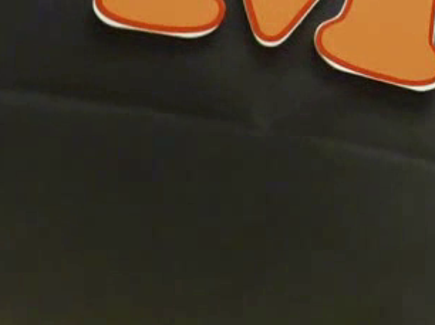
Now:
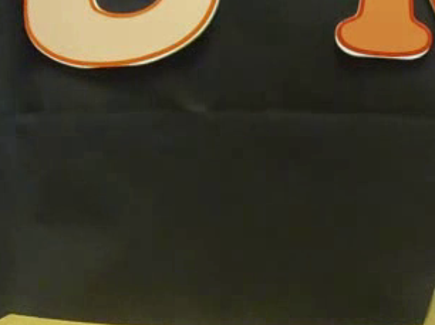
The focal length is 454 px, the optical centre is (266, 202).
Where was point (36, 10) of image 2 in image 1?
out of view
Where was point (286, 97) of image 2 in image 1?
[16, 71]
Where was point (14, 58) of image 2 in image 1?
out of view
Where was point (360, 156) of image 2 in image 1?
[96, 156]
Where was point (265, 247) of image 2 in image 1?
out of view
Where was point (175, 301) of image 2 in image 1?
out of view
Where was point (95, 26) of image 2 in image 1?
out of view
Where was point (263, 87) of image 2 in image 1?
out of view
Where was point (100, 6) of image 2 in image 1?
out of view
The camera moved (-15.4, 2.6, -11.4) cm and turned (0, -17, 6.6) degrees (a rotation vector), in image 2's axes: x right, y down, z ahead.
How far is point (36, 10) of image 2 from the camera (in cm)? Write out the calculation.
In image 1: out of view, so can't triangulate
Depth by eye ≈ 50.4 cm
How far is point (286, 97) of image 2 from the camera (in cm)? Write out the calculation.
In image 1: (16, 71)
Lens distortion: too large to triangulate
Depth by eye ≈ 52.8 cm
